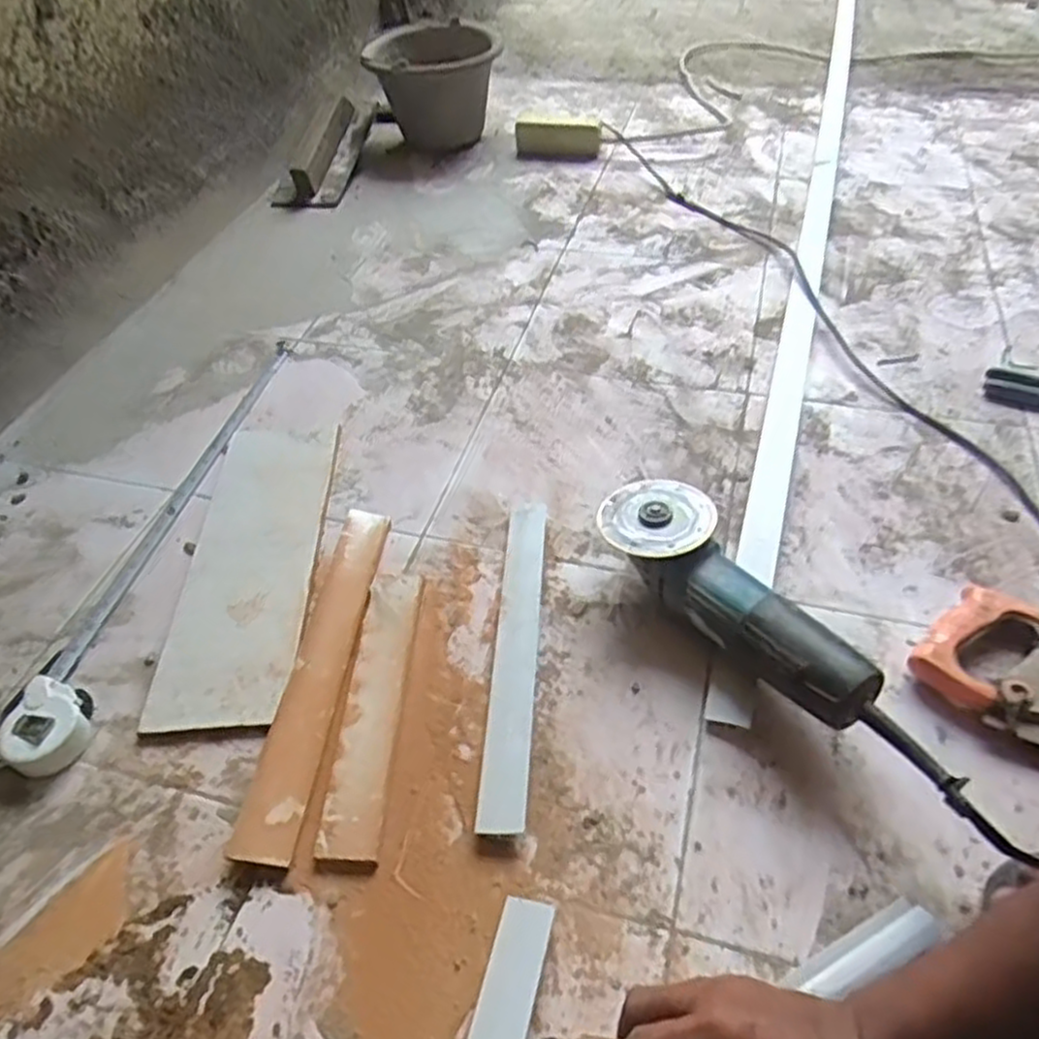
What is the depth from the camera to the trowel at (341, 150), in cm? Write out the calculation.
Edges: (371, 100), (296, 207)
Physical size across the view: about 24.3 cm
Apparent size = sqrt((371 - 296)^2 + (207 - 100)^2) = 131 px
Focal length: about 760 px
Distance = focal length * physical size / apparent size = 760 * 24.3 / 131 = 141.0 cm
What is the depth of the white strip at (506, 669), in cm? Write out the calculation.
Edges: (531, 503), (498, 837)
Physical size across the view: about 30.4 cm
Apparent size = sqrt((531 - 498)^2 + (837 - 503)^2) = 336 px
Distance = focal length * physical size / apparent size = 760 * 30.4 / 336 = 68.8 cm
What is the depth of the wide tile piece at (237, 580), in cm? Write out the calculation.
Edges: (299, 437), (202, 731)
Physical size across the view: about 31.5 cm
Apparent size = sqrt((299 - 202)^2 + (731 - 437)^2) = 310 px
Distance = focal length * physical size / apparent size = 760 * 31.5 / 310 = 77.2 cm
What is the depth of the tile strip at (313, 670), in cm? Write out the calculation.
Edges: (380, 515), (255, 863)
Physical size across the view: about 33.0 cm
Apparent size = sqrt((380 - 255)^2 + (863 - 515)^2) = 370 px
Distance = focal length * physical size / apparent size = 760 * 33.0 / 370 = 67.8 cm
